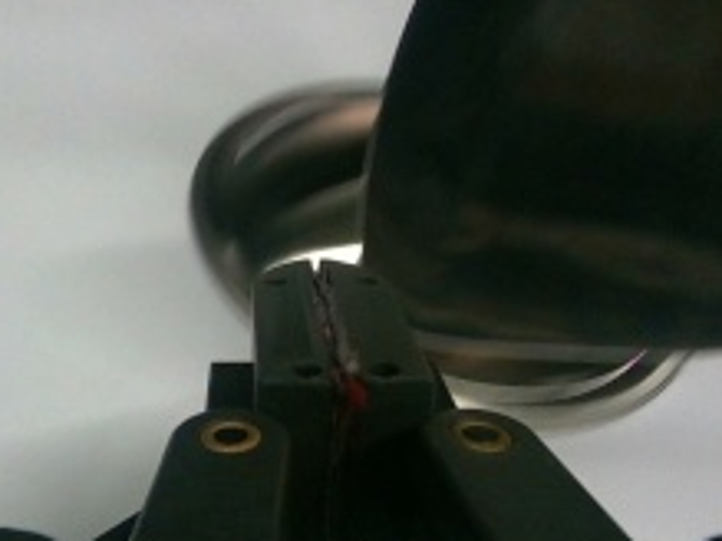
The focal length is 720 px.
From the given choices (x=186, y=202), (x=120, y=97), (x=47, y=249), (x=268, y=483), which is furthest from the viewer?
(x=120, y=97)

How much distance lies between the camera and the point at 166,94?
9.44 inches

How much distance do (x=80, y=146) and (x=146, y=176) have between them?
0.024 metres

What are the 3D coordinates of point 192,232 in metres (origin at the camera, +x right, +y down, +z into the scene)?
(-0.046, -0.010, 0.192)

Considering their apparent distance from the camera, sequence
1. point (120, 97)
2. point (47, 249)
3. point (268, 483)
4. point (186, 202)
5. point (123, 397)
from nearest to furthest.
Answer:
point (268, 483) → point (123, 397) → point (47, 249) → point (186, 202) → point (120, 97)

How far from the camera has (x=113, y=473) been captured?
13.7cm

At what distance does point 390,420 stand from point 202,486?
0.024 metres

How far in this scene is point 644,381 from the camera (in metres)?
0.193

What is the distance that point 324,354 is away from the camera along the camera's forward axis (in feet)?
0.281

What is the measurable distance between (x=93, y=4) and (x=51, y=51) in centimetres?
4.3

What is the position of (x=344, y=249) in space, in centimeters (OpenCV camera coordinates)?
(-0.5, -0.6, 20.0)

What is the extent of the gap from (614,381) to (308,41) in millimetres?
177

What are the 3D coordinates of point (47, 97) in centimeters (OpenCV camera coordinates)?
(-10.2, -5.7, 22.3)

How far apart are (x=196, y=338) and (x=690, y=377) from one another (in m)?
0.129

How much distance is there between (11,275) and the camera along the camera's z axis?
0.166m

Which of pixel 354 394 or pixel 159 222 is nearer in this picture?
pixel 354 394

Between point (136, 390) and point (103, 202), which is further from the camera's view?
point (103, 202)

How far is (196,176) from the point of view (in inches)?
8.05

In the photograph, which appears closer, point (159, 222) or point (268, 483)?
point (268, 483)

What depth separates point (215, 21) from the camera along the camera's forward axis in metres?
0.286

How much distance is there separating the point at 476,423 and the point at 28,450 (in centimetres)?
10.0

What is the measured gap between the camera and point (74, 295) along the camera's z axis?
0.167 metres

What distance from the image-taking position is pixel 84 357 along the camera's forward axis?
0.155m
